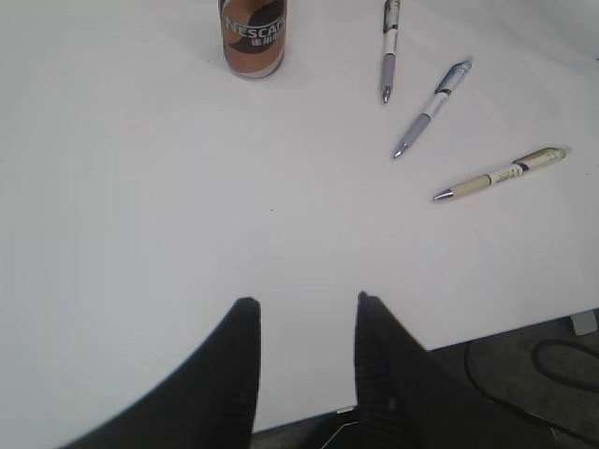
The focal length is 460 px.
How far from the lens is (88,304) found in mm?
354

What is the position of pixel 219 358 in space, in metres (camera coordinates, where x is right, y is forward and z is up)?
(-0.015, 0.087, -0.028)

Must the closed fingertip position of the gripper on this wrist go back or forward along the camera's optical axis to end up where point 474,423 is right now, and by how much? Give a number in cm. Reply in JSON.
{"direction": "back", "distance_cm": 5.3}

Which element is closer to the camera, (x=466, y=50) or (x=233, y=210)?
(x=233, y=210)

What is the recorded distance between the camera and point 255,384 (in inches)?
4.28

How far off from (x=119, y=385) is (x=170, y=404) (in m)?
0.301

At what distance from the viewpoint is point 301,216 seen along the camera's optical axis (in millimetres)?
397

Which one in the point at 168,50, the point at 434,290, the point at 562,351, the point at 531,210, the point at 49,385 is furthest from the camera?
the point at 562,351

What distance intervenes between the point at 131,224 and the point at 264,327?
0.139 metres

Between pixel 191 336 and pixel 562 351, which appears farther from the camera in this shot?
pixel 562 351

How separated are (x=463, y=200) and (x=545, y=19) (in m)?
0.253

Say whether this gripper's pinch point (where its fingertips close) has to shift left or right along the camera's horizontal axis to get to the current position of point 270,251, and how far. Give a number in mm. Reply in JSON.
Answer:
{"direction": "left", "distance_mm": 27}

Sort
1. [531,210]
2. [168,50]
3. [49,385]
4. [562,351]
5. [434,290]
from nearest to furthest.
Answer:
[49,385] < [434,290] < [531,210] < [168,50] < [562,351]

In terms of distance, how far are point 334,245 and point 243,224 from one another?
3.11 inches

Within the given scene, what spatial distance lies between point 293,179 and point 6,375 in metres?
0.263

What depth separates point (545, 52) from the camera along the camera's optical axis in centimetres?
49.0

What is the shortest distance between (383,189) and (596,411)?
0.997 metres

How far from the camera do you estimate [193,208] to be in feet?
1.284

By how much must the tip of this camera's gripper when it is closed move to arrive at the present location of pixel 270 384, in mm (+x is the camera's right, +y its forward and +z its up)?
(-24, 223, -99)

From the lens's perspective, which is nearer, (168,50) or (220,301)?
(220,301)

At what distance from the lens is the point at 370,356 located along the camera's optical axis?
0.329 ft

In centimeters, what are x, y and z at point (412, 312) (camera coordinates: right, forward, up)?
(9.0, 37.3, -8.4)

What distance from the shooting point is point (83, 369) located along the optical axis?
1.105 feet

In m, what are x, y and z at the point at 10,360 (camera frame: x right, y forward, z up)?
(-0.209, 0.335, -0.109)

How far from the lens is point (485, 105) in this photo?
1.501 feet

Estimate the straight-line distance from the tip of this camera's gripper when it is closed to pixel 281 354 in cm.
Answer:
24.5

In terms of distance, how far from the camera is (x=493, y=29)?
1.632 feet
